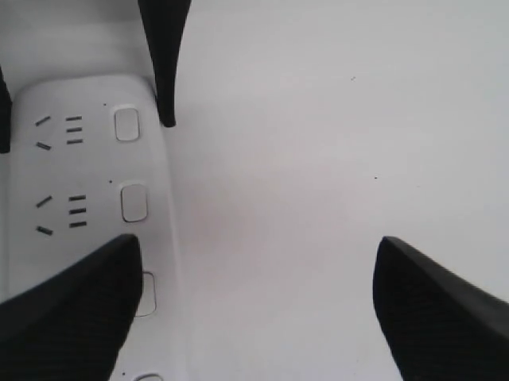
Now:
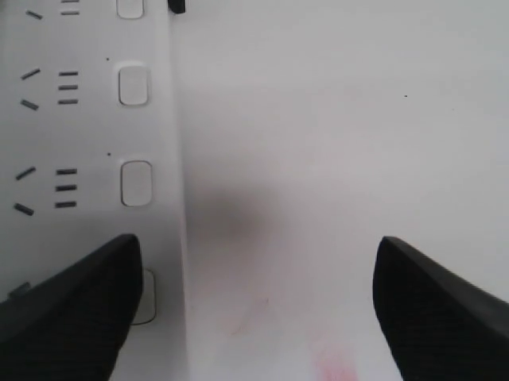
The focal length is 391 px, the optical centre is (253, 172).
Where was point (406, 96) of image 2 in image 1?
[376, 177]
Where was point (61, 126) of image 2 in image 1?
[74, 248]
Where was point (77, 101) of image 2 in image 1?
[87, 223]
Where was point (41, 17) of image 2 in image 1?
[51, 148]
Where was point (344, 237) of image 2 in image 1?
[330, 316]
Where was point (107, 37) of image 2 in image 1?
[110, 161]
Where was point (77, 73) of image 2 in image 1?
[85, 197]
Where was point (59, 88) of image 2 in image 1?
[70, 213]
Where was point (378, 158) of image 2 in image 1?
[355, 238]
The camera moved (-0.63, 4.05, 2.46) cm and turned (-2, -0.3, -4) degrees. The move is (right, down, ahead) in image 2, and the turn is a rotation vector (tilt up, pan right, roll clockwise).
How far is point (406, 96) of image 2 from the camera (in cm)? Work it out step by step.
In image 1: (376, 177)
Lens distortion: small
Without the rotation = (376, 177) rotated by (2, 0.3, 4) degrees = (378, 172)
Shift in y = 172 - 96 = 76 px
Pixels from centre = 172 - 172 = 0 px
Depth = (focal length × move down - pixels from centre × move ahead) / shift = (391 × 4.05 - 0 × 2.46) / 76 = (1583.55 - 0) / 76 = 1583.55 / 76 = 20.8 cm
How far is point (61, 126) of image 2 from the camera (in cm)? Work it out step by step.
In image 1: (74, 248)
Lens distortion: small
Without the rotation = (74, 248) rotated by (2, 0.3, 4) degrees = (73, 221)
Shift in y = 221 - 126 = 95 px
Pixels from centre = 221 - 172 = 49 px
Depth = (focal length × move down - pixels from centre × move ahead) / shift = (391 × 4.05 - 49 × 2.46) / 95 = (1583.55 - 120.54) / 95 = 1463.01 / 95 = 15.4 cm
